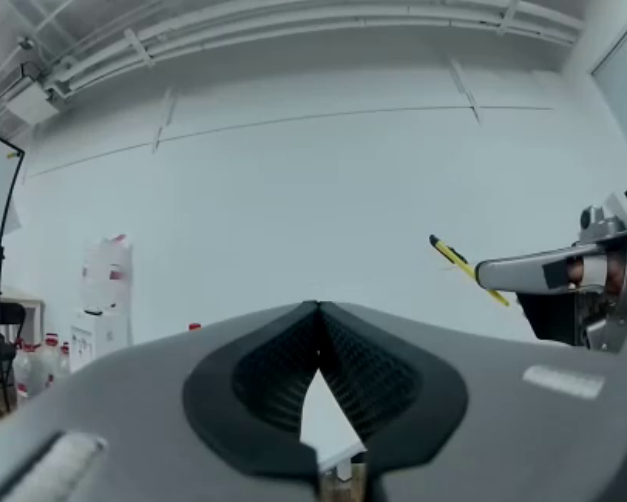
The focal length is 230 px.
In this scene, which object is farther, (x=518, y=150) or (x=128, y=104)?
(x=128, y=104)

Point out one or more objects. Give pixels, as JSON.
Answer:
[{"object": "knife", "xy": [467, 267]}]

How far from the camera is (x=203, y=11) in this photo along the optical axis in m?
0.899

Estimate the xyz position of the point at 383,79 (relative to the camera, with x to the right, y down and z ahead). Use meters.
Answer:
(0.530, -1.234, 1.358)

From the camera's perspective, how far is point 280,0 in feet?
2.945

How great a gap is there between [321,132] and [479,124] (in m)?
1.132

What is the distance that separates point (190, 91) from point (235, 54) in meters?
0.535

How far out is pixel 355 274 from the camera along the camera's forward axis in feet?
4.067

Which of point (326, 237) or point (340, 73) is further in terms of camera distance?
point (340, 73)

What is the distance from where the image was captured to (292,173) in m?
1.333

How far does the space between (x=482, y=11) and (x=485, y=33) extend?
2.670ft

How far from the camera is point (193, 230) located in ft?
4.442

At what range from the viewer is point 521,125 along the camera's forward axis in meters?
1.215

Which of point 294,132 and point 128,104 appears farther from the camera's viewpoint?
point 128,104

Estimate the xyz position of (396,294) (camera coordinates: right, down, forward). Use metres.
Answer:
(0.430, 0.237, 1.209)

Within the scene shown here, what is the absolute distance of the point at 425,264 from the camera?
1.207m

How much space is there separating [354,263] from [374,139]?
2.544 feet

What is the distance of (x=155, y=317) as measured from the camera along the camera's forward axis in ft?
4.326
